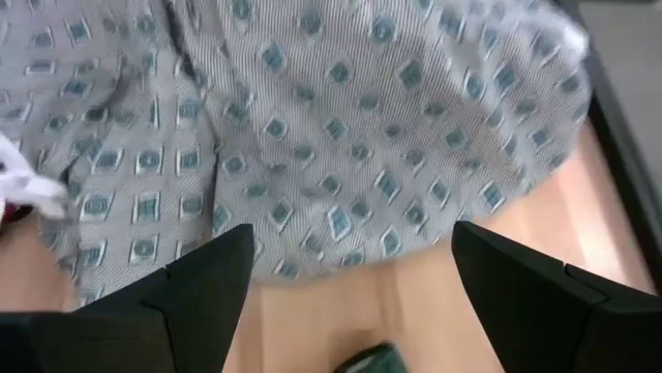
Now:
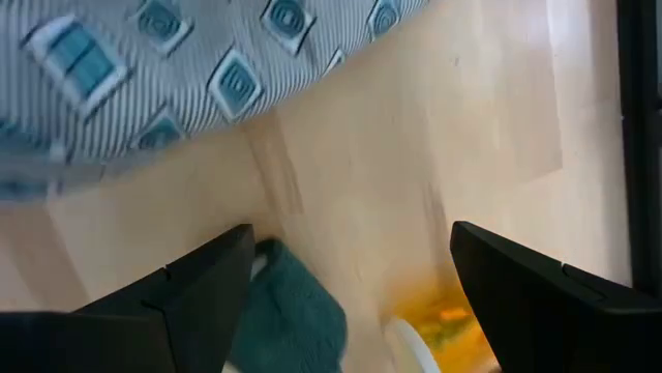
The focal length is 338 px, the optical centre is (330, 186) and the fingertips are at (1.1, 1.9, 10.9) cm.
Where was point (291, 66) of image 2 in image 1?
[414, 239]
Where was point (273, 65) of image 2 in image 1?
[407, 236]
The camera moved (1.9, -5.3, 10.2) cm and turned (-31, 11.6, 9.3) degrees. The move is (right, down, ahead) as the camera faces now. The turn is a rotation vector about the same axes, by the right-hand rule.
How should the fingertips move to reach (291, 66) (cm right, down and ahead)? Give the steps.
Match in image 1: (414, 239)
Lens distortion: small
Corrected for the turn = (414, 239) rotated by (31, -11.6, -9.3) degrees = (338, 41)
Shift in x = 338 − 291 = 47 px
Pixels from centre = 338 − 330 = 8 px
Depth = (focal length × move right − pixels from centre × move ahead) / shift = (338 × 1.9 − 8 × 10.2) / 47 = (642.2 − 81.6) / 47 = 560.6 / 47 = 11.9 cm
Right of the camera = (x − centre x) × depth / focal length = (291 − 330) × 11.9 / 338 = -1.4 cm
Down from the camera = (y − centre y) × depth / focal length = (66 − 186) × 11.9 / 338 = -4.2 cm
From the fingertips = (right, down, depth) − fingertips = (-1.4, -4.2, 11.9) − (1.1, 1.9, 10.9) = (-2.5, -6.1, 1.0) cm
Is that point where the fingertips would close? no
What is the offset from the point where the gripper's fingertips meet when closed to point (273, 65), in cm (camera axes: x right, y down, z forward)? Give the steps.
Match in image 1: (407, 236)
Lens distortion: small
Corrected for the turn = (407, 236) rotated by (31, -11.6, -9.3) degrees = (331, 38)
Shift in x = 331 − 273 = 58 px
Pixels from centre = 331 − 330 = 1 px
Depth = (focal length × move right − pixels from centre × move ahead) / shift = (338 × 1.9 − 1 × 10.2) / 58 = (642.2 − 10.2) / 58 = 632 / 58 = 10.9 cm
Right of the camera = (x − centre x) × depth / focal length = (273 − 330) × 10.9 / 338 = -1.8 cm
Down from the camera = (y − centre y) × depth / focal length = (65 − 186) × 10.9 / 338 = -3.9 cm
From the fingertips = (right, down, depth) − fingertips = (-1.8, -3.9, 10.9) − (1.1, 1.9, 10.9) = (-2.9, -5.8, 0.0) cm
Is that point where the fingertips would close? no
